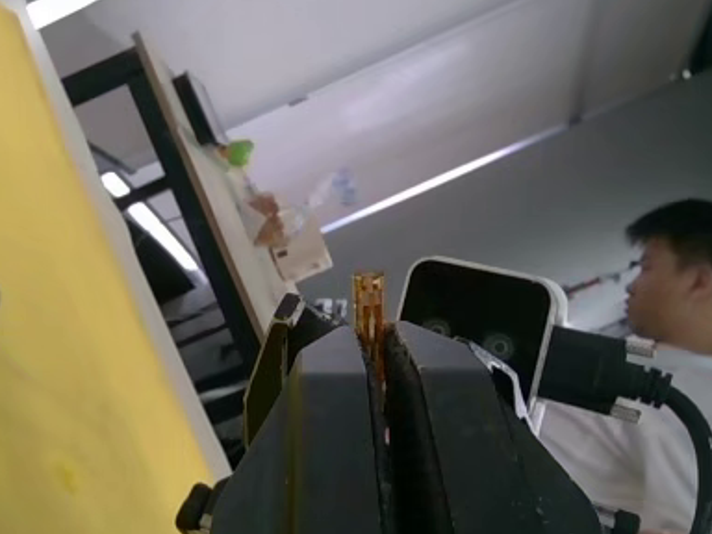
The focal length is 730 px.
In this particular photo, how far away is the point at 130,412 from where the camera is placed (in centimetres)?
48.8

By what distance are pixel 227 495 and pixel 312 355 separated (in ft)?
0.066

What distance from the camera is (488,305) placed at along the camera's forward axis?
0.732 feet

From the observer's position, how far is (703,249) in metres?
1.119

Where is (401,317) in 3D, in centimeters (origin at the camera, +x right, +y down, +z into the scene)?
(1.4, 1.6, 23.3)

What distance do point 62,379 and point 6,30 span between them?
357 millimetres

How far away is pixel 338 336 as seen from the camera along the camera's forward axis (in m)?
0.087

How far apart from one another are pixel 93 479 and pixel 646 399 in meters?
0.289

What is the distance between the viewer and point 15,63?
23.03 inches

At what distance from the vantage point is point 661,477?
991 millimetres

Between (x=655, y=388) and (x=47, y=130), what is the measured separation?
52.6cm

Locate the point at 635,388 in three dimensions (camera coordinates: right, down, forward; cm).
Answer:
(7.9, 3.5, 21.3)

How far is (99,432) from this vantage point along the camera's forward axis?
0.417m

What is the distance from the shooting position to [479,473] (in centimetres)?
6.5

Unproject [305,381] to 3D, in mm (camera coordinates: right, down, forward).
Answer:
(-5, 12, 77)

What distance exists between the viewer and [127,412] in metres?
0.483

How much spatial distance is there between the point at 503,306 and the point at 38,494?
0.225 m
